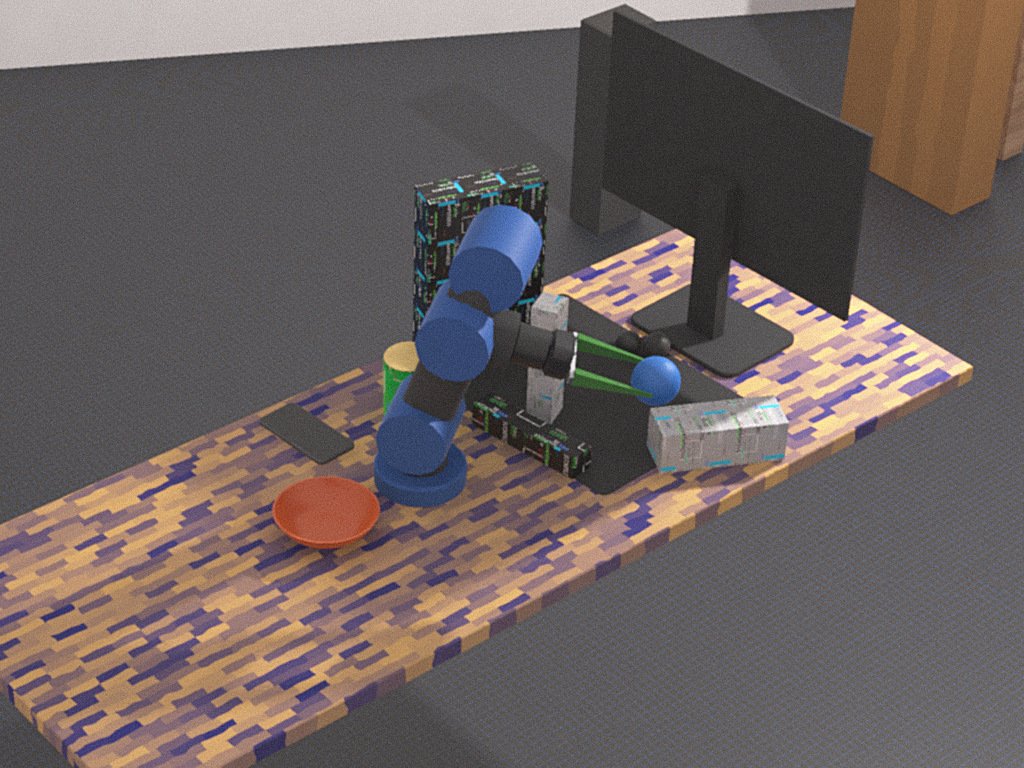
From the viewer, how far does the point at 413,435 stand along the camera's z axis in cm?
329.5

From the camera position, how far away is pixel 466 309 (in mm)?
3129

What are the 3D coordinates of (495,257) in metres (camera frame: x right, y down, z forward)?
(-0.021, -0.164, 3.097)

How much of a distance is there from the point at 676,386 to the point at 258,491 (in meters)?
0.624

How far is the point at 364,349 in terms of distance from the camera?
5.156 m

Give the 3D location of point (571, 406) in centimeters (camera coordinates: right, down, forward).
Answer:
(8.9, 3.4, 356.6)

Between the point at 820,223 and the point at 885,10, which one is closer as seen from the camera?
the point at 820,223

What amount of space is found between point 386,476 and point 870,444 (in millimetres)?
1829

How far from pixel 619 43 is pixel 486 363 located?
0.732 m

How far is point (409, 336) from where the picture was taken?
520.2 centimetres

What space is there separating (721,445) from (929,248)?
2281 mm

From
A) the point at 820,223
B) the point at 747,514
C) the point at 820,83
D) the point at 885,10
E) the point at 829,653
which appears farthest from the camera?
the point at 820,83

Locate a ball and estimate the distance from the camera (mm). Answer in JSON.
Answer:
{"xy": [656, 380], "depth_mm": 3180}

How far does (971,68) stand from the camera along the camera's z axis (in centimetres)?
547.7

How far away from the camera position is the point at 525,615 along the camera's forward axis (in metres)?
3.209

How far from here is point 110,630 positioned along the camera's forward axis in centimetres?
312.5

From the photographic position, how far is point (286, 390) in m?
5.022

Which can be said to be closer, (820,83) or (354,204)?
(354,204)
